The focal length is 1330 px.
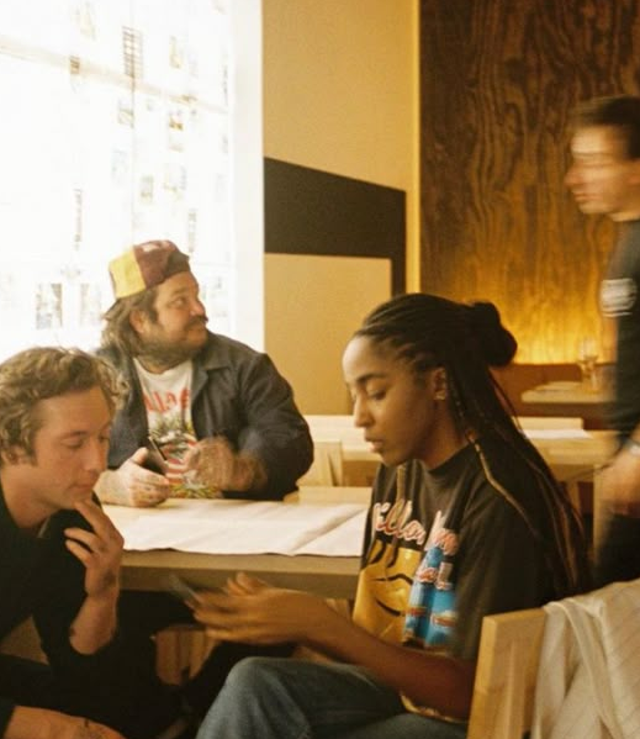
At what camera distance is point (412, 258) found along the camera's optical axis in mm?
5885

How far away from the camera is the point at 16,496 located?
69.4 inches

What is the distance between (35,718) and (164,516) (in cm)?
62

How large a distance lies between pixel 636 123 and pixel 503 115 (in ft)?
12.1

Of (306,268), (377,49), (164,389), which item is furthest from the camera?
(377,49)

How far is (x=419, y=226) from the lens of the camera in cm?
590

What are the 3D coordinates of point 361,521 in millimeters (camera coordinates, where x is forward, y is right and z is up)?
(2162, 68, -245)

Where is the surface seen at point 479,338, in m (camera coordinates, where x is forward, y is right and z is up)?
(1.65, 0.20, 0.04)

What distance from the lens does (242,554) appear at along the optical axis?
1907mm

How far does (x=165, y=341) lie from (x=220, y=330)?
124 centimetres

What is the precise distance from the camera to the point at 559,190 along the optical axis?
5.81 meters

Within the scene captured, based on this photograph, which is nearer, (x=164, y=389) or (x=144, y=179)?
(x=164, y=389)

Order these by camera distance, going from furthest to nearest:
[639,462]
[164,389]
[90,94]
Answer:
[90,94] > [164,389] > [639,462]

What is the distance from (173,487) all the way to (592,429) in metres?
2.56

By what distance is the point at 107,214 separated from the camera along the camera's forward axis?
313cm

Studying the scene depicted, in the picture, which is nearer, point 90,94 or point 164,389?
point 164,389

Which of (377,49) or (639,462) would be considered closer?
(639,462)

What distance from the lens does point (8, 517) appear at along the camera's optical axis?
1750 millimetres

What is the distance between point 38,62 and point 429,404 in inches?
65.8

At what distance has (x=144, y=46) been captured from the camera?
3314 millimetres

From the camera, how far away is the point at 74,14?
9.93 ft

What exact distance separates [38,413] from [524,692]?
752 mm

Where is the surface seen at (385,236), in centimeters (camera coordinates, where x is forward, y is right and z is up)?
(545, 27, 54)
